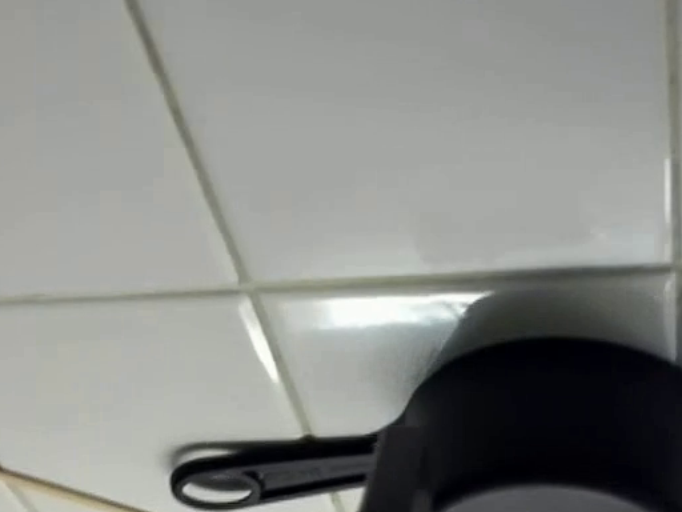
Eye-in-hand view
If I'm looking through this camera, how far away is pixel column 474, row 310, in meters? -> 0.250 m.
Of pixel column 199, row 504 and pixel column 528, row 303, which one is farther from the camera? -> Pixel column 199, row 504.
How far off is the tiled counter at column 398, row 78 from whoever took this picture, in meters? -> 0.214 m.
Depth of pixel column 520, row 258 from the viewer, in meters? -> 0.237 m.
